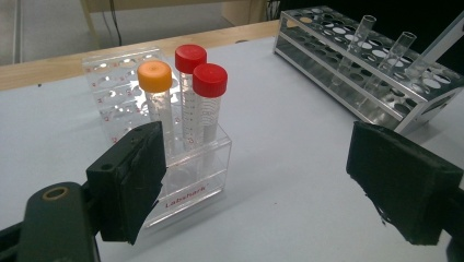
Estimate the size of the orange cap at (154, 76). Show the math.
Physical span ≈ 1.9 cm
Edges: (138, 76), (171, 76)
Apparent span = 171 − 138 = 33 px
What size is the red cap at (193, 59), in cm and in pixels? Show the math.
Physical span ≈ 2.0 cm
Edges: (175, 59), (206, 59)
Apparent span = 206 − 175 = 31 px
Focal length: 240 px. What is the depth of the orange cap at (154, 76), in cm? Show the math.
Depth = focal length × physical span ÷ apparent span = 240 × 1.9 ÷ 33 = 13.8 cm
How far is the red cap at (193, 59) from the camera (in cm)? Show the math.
Depth = focal length × physical span ÷ apparent span = 240 × 2.0 ÷ 31 = 15.5 cm
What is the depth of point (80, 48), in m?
1.626
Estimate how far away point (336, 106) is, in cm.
33.9
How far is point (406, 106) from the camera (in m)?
0.263
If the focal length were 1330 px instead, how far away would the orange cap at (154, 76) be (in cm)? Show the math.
Depth = focal length × physical span ÷ apparent span = 1330 × 1.9 ÷ 33 = 76.6 cm
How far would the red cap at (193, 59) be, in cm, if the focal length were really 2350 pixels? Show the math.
Depth = focal length × physical span ÷ apparent span = 2350 × 2.0 ÷ 31 = 151.6 cm
